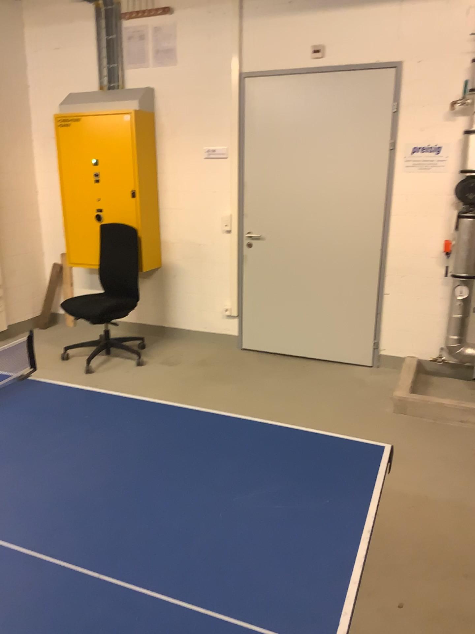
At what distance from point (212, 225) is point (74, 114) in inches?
58.0

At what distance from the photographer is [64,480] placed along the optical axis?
4.42ft

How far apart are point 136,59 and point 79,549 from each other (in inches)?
166

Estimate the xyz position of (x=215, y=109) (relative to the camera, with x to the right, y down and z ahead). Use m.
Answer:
(-0.17, -1.61, 4.22)

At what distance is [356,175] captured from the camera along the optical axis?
3.92m

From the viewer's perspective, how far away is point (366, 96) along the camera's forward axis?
3.77 m

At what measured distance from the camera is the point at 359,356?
425 cm

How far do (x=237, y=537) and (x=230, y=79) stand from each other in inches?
148

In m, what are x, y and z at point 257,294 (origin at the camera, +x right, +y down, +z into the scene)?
(0.18, -0.13, 4.44)

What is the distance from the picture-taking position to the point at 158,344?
4.71 meters

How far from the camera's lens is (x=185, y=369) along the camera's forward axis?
4219 millimetres

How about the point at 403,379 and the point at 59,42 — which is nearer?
the point at 403,379

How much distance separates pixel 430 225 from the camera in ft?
12.5

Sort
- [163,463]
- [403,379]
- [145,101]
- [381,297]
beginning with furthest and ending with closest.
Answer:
[145,101], [381,297], [403,379], [163,463]

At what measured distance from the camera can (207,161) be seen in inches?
171

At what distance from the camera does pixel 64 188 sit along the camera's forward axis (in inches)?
180

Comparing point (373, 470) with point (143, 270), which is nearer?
point (373, 470)

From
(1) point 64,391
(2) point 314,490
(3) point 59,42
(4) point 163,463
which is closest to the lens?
(2) point 314,490

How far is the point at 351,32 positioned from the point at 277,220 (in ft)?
4.69

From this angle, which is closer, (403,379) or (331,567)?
(331,567)

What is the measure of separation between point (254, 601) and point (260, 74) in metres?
3.84

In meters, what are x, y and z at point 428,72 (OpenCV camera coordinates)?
(1.30, -1.62, 3.58)

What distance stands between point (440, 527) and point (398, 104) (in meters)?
2.78
